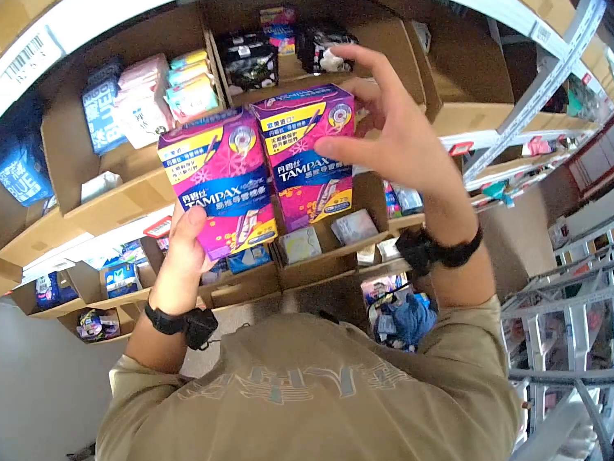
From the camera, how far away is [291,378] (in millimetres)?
264

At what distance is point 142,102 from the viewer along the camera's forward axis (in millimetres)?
330

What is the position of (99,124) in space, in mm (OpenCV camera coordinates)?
(-421, -220, 351)

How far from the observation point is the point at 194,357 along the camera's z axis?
136.8cm

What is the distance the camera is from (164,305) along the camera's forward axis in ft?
0.904

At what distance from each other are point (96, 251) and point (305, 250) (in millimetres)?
629

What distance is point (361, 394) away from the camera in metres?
0.220

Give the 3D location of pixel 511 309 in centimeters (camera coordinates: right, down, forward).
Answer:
(178.5, 67.0, 157.8)

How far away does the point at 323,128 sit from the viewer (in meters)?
0.201

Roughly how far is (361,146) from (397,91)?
0.192ft

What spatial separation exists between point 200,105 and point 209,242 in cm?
33.2

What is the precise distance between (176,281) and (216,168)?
15.1 cm

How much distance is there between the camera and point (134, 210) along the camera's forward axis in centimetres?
34.3

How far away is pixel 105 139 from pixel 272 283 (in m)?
0.737

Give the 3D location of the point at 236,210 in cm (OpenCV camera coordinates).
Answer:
(-6.6, -1.8, 23.0)

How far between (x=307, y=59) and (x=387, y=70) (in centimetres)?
39.7

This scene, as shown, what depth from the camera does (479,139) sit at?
0.503 m

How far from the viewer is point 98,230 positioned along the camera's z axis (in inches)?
13.16
